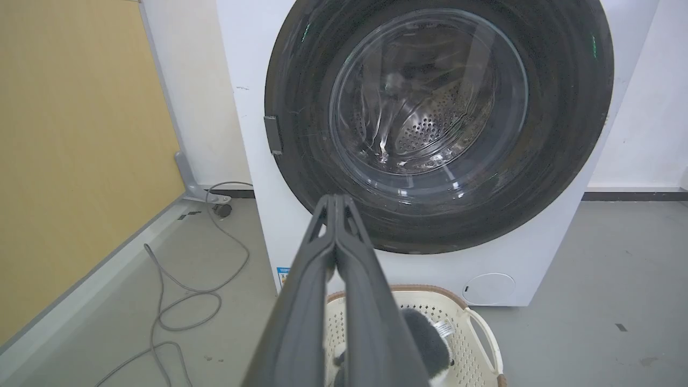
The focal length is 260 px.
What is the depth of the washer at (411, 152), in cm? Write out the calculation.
Physical size ~ 60.2 cm
Edges: (246, 152), (599, 152)
Apparent size = 599 - 246 = 353 px
Depth = focal length * physical size / apparent size = 260 * 60.2 / 353 = 44.3 cm
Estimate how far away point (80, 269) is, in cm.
69.7
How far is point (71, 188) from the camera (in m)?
0.665
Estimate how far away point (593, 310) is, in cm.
61.9
